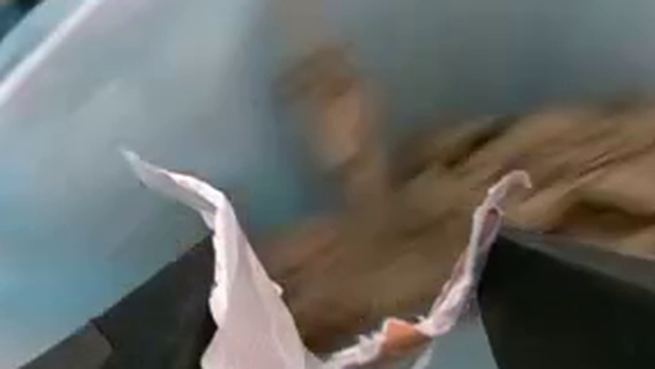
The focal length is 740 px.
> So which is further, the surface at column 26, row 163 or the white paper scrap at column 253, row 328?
The surface at column 26, row 163.
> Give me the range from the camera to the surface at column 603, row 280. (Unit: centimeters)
7.6 centimeters.
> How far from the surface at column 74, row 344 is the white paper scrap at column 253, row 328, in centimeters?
2.5 centimeters.
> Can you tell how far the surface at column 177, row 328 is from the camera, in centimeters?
7.6 centimeters.
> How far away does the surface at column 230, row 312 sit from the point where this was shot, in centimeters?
8.9 centimeters.
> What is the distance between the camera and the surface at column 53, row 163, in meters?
0.207 meters.
